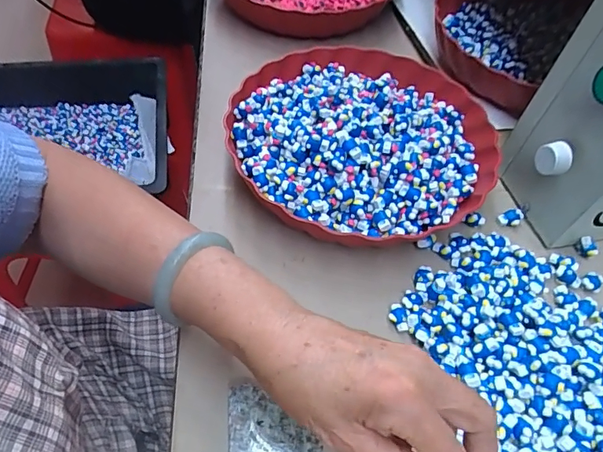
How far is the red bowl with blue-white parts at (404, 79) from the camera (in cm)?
42.2
